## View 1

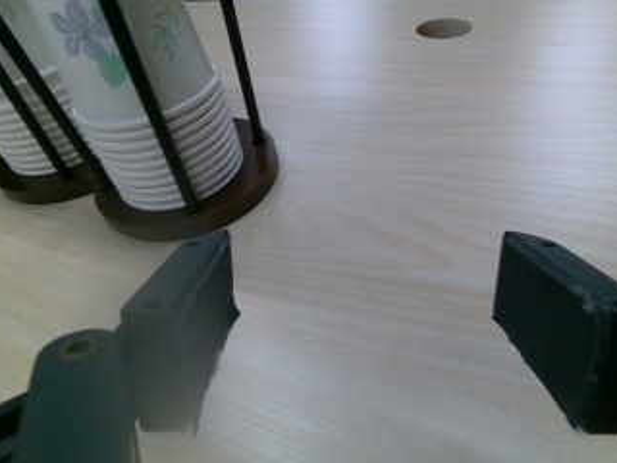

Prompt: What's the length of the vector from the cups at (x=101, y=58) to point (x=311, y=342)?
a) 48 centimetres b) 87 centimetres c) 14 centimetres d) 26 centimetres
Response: c

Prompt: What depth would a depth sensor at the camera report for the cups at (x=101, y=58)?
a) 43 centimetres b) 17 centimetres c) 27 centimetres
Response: b

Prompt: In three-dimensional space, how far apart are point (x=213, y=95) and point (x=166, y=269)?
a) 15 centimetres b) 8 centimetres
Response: a

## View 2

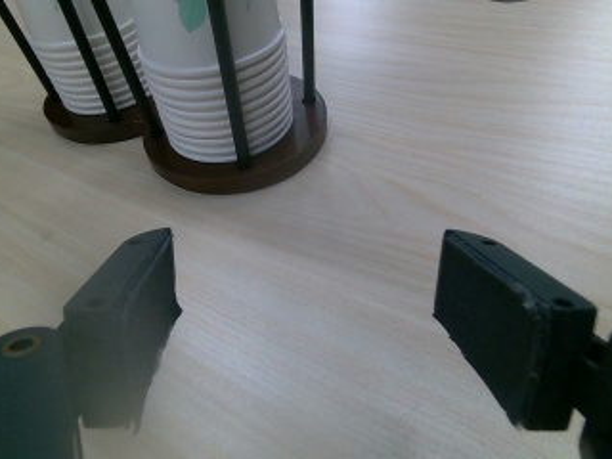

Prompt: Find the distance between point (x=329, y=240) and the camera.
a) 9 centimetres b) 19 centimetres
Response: b

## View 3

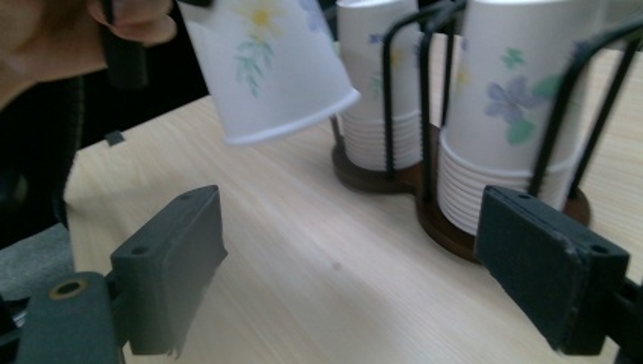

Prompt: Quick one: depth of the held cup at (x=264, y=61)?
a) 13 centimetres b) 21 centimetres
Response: a

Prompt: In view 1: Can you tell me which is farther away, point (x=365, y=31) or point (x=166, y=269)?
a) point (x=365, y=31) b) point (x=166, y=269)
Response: a

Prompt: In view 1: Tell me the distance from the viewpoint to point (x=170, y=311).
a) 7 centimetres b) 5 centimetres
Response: a

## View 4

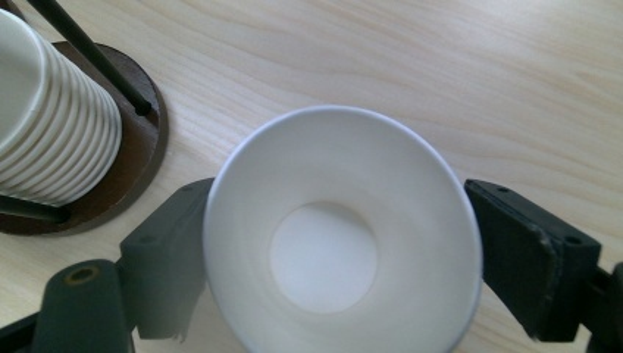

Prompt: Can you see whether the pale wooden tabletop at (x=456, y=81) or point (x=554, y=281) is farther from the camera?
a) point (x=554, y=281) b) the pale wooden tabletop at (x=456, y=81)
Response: b

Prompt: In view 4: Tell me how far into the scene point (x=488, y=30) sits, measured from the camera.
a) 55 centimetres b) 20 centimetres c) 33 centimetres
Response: b

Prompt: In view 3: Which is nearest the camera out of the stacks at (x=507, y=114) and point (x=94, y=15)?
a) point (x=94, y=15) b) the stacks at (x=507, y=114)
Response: b

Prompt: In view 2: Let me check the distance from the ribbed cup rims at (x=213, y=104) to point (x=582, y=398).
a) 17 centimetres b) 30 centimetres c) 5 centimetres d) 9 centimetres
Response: a

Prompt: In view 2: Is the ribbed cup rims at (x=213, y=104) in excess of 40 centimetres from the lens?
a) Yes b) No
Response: b

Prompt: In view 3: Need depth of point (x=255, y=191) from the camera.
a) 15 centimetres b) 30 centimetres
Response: b

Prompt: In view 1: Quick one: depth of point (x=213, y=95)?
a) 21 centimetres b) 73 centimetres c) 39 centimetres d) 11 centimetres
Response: a

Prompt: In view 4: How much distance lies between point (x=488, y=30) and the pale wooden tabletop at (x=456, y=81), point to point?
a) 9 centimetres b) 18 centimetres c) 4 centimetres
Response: c

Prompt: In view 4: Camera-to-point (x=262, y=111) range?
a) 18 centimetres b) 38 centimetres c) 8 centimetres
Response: a

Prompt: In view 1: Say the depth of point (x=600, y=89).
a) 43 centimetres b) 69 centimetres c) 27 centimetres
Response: c

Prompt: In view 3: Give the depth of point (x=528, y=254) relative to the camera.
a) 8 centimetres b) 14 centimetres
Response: a

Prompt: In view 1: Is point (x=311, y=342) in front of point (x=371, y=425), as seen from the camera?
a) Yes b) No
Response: b

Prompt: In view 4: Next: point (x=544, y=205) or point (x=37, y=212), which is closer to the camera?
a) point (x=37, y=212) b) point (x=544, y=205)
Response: a

